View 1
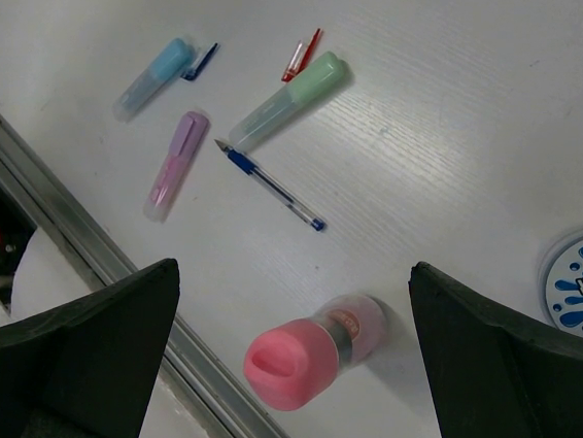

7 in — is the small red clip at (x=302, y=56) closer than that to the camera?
No.
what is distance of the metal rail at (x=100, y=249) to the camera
It's roughly 18.9 in from the lens.
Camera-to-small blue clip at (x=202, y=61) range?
About 15.4 in from the camera.
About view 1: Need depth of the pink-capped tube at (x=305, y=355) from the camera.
The camera is 7.9 in from the pink-capped tube at (x=305, y=355).
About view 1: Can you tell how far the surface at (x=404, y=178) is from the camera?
It's roughly 11.6 in from the lens.
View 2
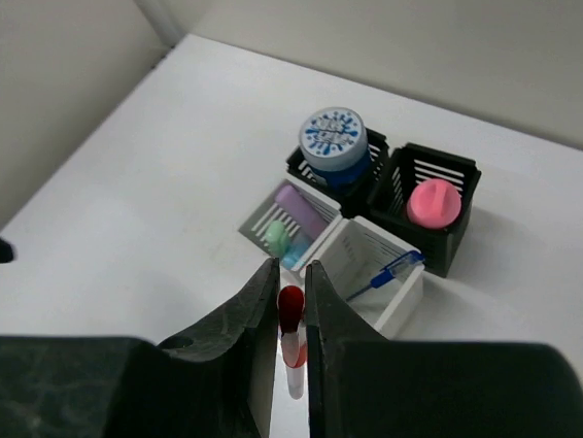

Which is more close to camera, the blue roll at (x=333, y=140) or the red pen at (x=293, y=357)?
The red pen is closer.
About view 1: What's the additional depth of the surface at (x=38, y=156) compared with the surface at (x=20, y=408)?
That's about 18.7 in.
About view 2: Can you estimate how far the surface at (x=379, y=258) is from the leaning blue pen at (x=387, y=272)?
Estimated: 2.0 in.
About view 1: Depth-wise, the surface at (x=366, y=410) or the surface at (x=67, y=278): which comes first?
The surface at (x=366, y=410) is in front.
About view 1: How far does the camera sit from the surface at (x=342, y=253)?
Its depth is about 12.6 in.
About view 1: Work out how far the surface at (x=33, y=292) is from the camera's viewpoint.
Its depth is about 21.1 in.
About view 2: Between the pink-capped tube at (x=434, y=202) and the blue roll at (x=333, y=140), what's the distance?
That's roughly 4.3 in.
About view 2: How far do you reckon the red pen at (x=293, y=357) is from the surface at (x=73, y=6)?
Estimated: 30.0 in.
